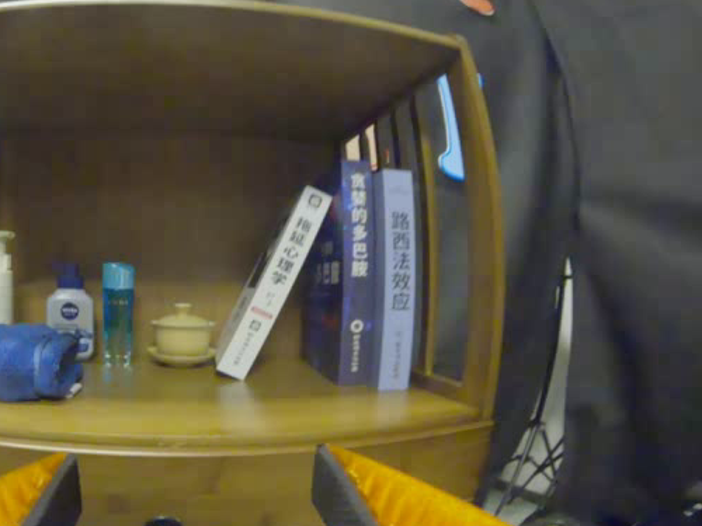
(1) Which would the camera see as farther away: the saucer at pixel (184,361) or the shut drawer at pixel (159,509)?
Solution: the saucer
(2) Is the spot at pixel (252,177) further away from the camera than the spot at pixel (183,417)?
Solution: yes
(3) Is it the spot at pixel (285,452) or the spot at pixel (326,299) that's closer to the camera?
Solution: the spot at pixel (285,452)
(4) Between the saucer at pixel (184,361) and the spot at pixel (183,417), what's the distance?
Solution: 19.5 cm
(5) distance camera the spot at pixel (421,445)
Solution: 33.5 cm
